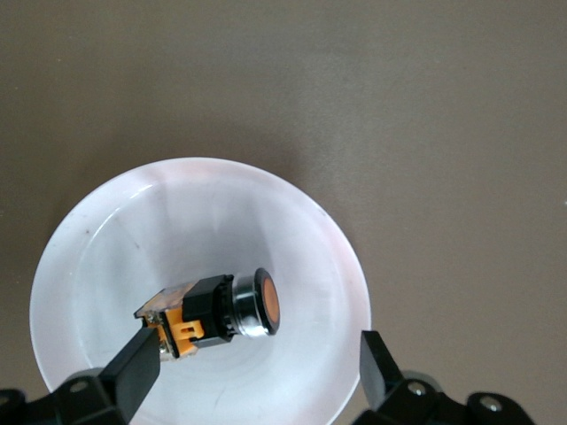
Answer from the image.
Query: Looking at this photo, what's the depth of the point at (49, 262)?
(1) 8.3 centimeters (2) 86.5 centimeters (3) 39.5 centimeters (4) 18.1 centimeters
Result: 4
Query: Estimate the real-world distance between the point at (75, 248) and the point at (99, 367).
(1) 13.0 centimeters (2) 23.3 centimeters (3) 7.2 centimeters (4) 4.0 centimeters
Result: 3
Query: Give the depth of the point at (480, 115) relative to the camera.
(1) 5.9 centimeters (2) 19.3 centimeters (3) 10.7 centimeters (4) 3.3 centimeters
Result: 2
Query: distance camera the point at (215, 130)
(1) 19.1 centimeters (2) 4.9 centimeters (3) 9.7 centimeters
Result: 1
Query: Need depth of the point at (75, 248) from the camera.
(1) 46.8 centimeters (2) 18.8 centimeters (3) 29.6 centimeters (4) 11.9 centimeters
Result: 2
Query: What's the camera's distance to the point at (99, 367)?
(1) 34.7 centimeters (2) 19.9 centimeters (3) 11.4 centimeters
Result: 2
